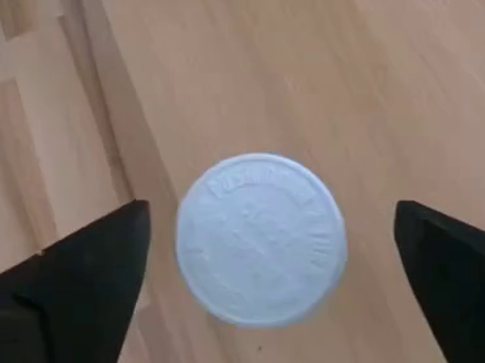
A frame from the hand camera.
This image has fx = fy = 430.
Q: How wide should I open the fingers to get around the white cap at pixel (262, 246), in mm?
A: 42mm
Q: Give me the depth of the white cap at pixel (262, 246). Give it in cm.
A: 10.5cm
